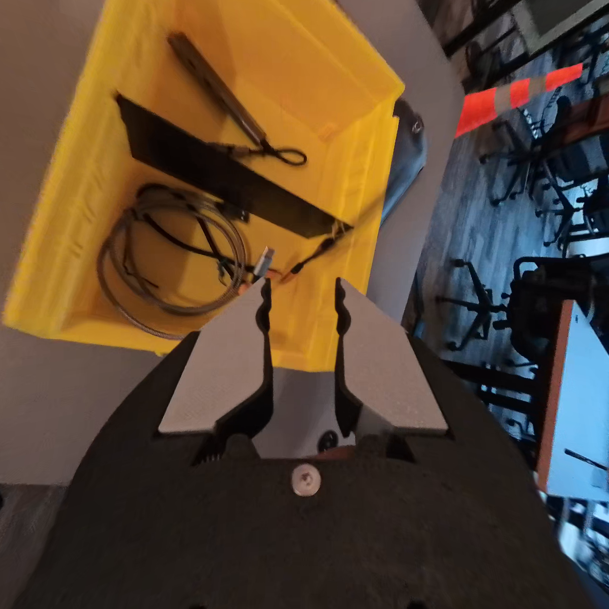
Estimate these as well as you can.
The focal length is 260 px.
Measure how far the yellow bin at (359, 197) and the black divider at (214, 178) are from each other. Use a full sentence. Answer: The distance from the yellow bin at (359, 197) to the black divider at (214, 178) is 14.0 centimetres.
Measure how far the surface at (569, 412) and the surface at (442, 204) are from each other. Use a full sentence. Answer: The distance from the surface at (569, 412) to the surface at (442, 204) is 138.2 centimetres.
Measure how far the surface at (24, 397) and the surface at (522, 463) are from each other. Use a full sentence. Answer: The distance from the surface at (24, 397) to the surface at (522, 463) is 29.0 centimetres.
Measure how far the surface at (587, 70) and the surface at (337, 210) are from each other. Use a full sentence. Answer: The distance from the surface at (587, 70) to the surface at (337, 210) is 563.6 centimetres.
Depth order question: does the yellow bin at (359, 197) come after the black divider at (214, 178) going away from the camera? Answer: Yes
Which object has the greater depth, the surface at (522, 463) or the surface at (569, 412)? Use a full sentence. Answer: For the surface at (522, 463) versus the surface at (569, 412), the deeper object is the surface at (569, 412).
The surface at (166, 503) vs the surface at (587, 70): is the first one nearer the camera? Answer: Yes
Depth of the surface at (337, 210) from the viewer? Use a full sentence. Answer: From the viewpoint of this photo, the surface at (337, 210) is 28.5 centimetres away.
